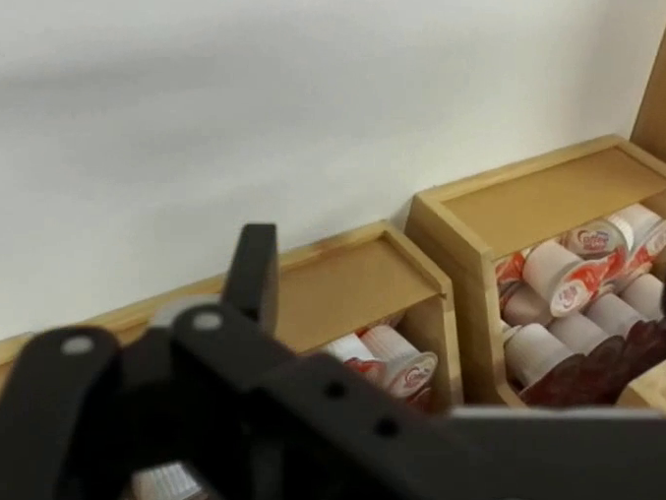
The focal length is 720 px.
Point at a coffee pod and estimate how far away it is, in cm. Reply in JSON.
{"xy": [561, 275], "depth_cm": 35.9}
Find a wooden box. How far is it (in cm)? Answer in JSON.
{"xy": [487, 216], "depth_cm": 35.2}
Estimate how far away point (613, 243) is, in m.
0.375
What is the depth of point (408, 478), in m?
0.074
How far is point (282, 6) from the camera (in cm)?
24.6
